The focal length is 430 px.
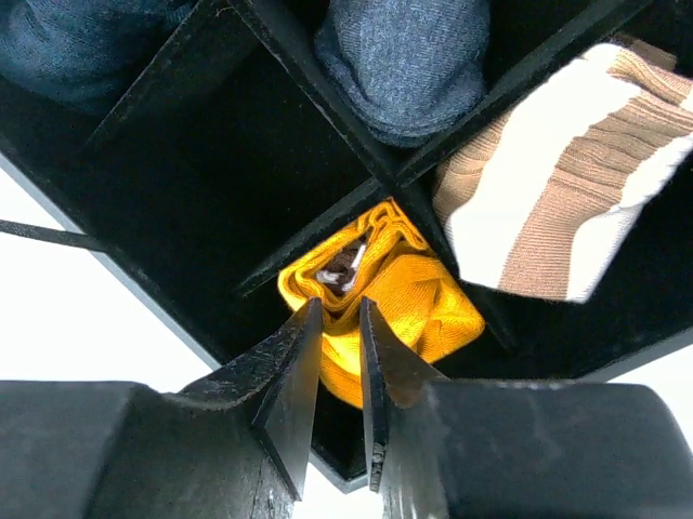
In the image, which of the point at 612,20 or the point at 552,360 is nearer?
the point at 612,20

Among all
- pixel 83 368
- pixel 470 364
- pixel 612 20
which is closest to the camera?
pixel 612 20

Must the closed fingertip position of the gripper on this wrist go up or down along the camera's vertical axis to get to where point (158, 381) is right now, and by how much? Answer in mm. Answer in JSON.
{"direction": "down", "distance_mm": 60}

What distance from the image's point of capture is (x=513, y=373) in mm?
148

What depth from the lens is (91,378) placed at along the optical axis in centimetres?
27.8

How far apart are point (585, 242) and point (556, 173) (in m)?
0.028

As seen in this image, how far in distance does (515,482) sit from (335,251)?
132 millimetres

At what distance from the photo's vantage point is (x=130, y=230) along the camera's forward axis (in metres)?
0.151

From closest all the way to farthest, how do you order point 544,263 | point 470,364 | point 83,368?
1. point 544,263
2. point 470,364
3. point 83,368

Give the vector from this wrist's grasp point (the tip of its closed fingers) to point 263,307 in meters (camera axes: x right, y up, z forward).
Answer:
(-0.034, -0.003, 0.032)

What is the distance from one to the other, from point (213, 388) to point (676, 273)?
0.447ft

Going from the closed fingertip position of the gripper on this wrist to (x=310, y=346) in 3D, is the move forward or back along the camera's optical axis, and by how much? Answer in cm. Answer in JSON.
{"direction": "back", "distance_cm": 3.8}

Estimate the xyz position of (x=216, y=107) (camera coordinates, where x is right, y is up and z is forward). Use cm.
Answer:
(-6.2, 6.6, 18.7)

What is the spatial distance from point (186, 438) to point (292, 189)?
164 mm

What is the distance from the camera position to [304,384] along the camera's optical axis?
101 millimetres

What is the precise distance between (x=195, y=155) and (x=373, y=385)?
0.160 meters

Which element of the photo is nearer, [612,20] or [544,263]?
[612,20]

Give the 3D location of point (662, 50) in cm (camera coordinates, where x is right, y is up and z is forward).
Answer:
(8.5, 5.7, 11.7)

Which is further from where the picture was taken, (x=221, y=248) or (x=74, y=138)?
(x=221, y=248)

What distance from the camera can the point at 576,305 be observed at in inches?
5.81

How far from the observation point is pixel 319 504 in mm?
291

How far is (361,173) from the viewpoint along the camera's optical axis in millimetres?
189

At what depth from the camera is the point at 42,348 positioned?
0.274 m

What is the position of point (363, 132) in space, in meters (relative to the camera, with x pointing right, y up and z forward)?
(0.003, 0.040, 0.136)

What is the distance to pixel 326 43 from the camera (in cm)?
14.2

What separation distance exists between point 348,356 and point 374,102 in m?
0.095

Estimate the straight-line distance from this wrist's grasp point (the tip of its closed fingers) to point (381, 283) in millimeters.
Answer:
18
